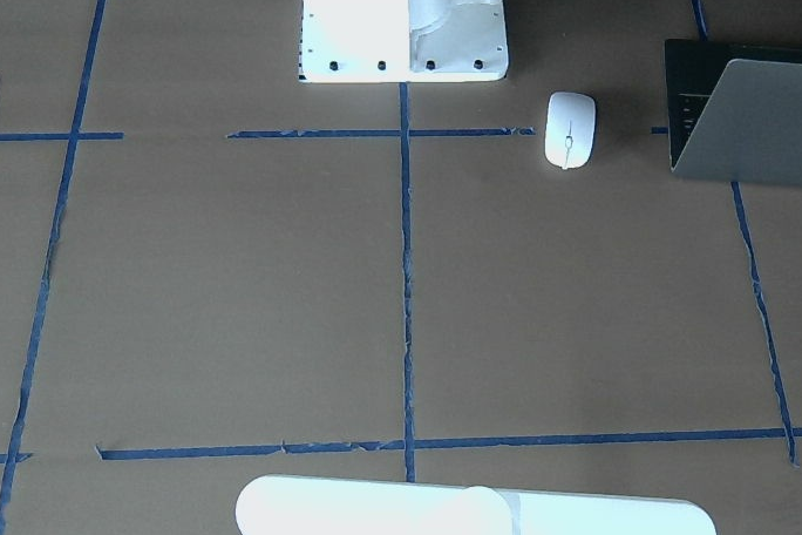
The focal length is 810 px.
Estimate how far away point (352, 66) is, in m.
1.02
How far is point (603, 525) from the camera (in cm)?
46.5
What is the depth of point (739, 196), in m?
0.98
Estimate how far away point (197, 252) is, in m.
0.92
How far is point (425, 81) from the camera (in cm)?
102.3
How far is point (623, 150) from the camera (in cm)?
100.5
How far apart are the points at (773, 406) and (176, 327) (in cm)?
65.2
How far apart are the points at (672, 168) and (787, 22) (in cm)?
32.4
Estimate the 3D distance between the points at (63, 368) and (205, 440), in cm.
17.3
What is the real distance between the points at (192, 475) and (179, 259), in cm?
25.4
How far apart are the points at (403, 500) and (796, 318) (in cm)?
62.1
